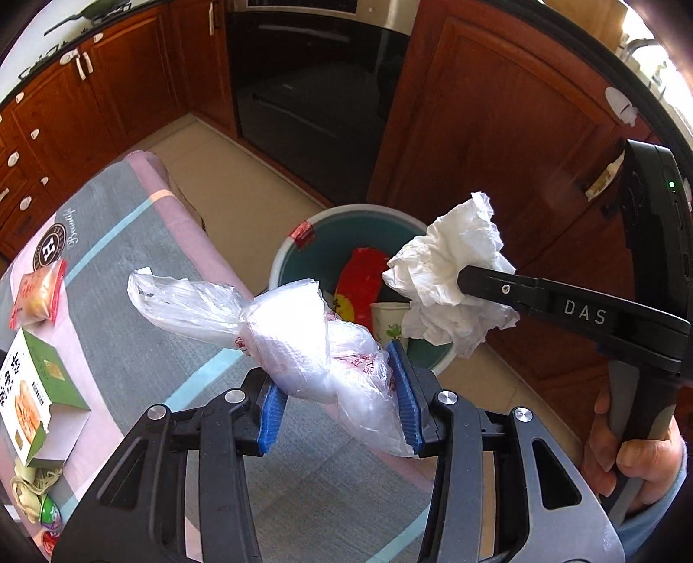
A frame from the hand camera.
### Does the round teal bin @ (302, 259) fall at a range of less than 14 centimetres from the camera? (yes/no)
No

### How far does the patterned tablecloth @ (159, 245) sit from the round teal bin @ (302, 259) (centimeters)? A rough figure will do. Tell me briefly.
The distance of the round teal bin @ (302, 259) from the patterned tablecloth @ (159, 245) is about 18 centimetres.

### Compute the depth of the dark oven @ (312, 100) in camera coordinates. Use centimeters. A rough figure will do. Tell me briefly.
From the lens, the dark oven @ (312, 100) is about 51 centimetres away.

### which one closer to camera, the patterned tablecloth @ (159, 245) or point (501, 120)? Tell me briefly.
Of the patterned tablecloth @ (159, 245) and point (501, 120), the shallower in depth is the patterned tablecloth @ (159, 245).

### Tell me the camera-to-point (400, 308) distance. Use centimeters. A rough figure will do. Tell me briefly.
Measured from the camera, point (400, 308) is 38 centimetres away.

